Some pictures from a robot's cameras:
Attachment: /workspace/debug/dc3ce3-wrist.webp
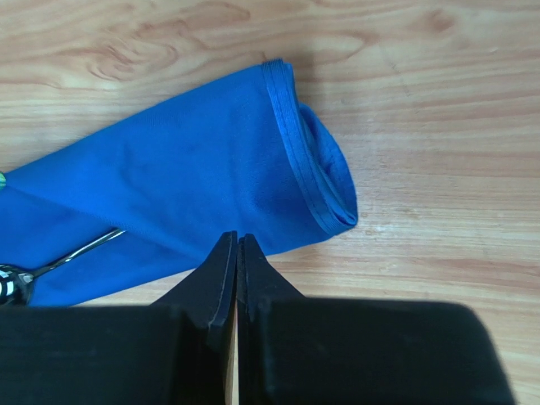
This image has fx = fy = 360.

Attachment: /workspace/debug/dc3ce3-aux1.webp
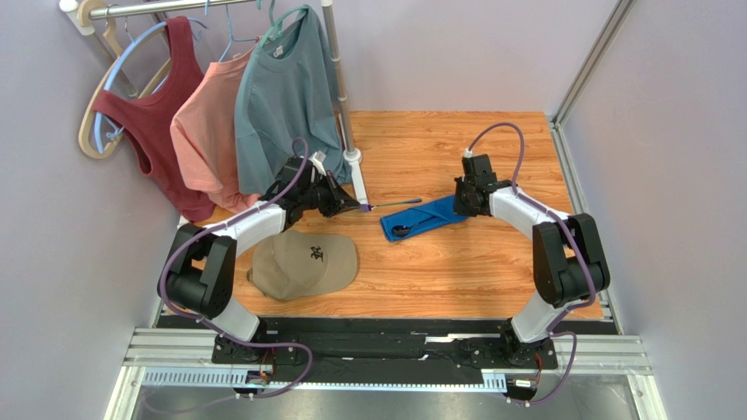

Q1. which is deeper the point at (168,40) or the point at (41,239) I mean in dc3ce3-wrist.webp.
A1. The point at (41,239)

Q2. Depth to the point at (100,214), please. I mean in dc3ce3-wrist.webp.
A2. 17.2 cm

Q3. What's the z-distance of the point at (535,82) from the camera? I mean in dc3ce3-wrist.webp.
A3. 16.2 cm

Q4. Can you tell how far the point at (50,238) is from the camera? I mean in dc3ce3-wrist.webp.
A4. 19.0 cm

